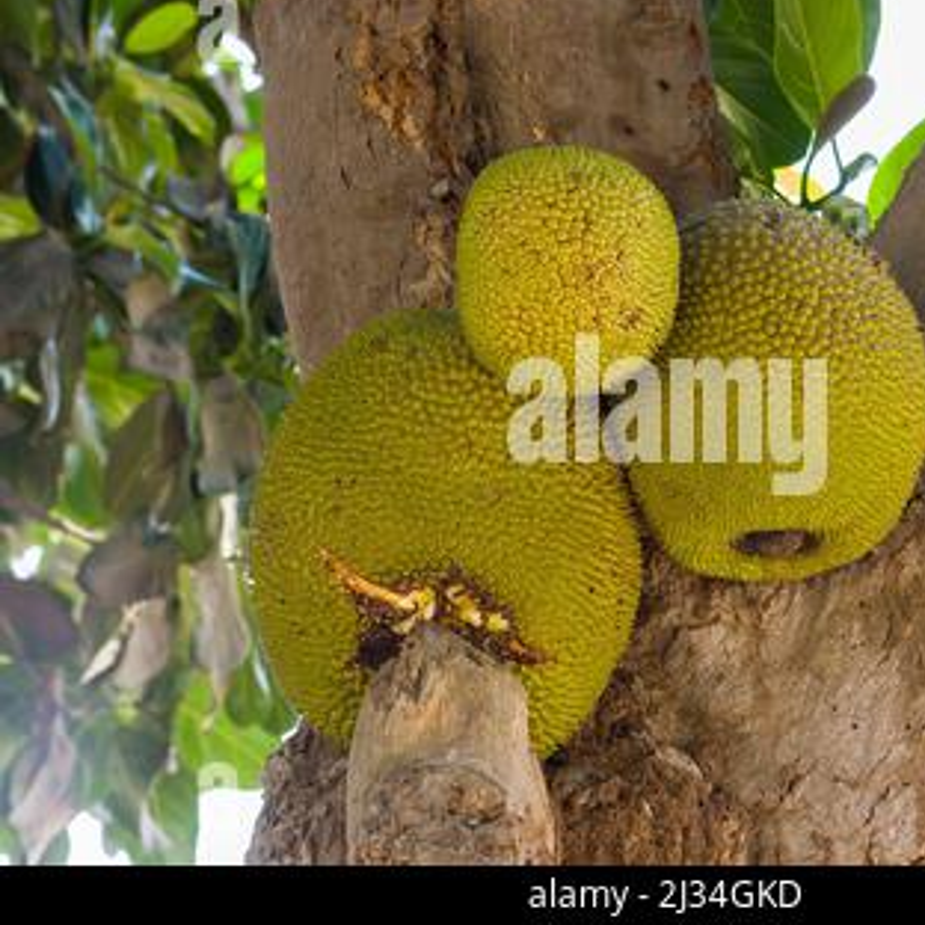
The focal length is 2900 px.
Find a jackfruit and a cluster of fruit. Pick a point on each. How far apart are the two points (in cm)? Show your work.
Jackfruit: at (431, 526), depth ≈ 212.6 cm
Cluster of fruit: at (561, 529), depth ≈ 215.1 cm
Gap across the image ≈ 9.5 cm
Depth gap = 215.1 − 212.6 = 2.5 cm
Straight-line distance = √(gap across the image² + depth gap²) = √(9.5² + 2.5²) = 9.8 cm
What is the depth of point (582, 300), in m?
2.096
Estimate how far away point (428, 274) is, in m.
2.358
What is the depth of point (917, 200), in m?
2.410
